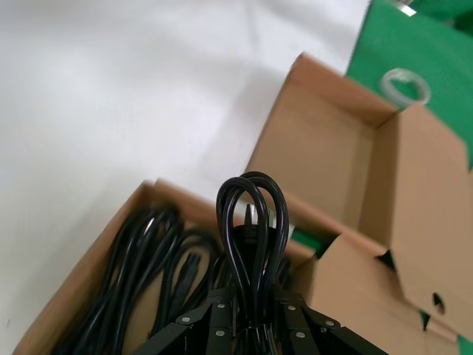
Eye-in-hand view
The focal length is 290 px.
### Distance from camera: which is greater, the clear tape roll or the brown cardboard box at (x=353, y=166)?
the clear tape roll

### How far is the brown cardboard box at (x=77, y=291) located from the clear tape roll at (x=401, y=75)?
about 25.0 inches

